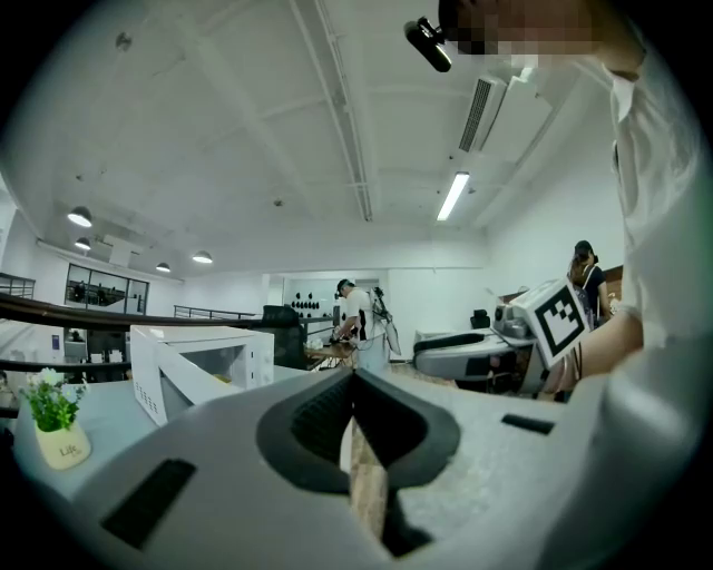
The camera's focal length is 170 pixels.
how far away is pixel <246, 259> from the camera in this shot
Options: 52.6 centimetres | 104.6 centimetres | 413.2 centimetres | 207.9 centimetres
413.2 centimetres
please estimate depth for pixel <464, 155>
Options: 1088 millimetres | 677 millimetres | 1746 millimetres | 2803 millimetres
1746 millimetres
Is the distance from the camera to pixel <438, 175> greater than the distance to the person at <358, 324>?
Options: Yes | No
Yes
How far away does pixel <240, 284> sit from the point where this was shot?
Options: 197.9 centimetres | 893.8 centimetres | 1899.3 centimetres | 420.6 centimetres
420.6 centimetres
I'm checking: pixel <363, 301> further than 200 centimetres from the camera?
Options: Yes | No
No
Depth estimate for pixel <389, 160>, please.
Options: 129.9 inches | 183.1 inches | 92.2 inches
92.2 inches
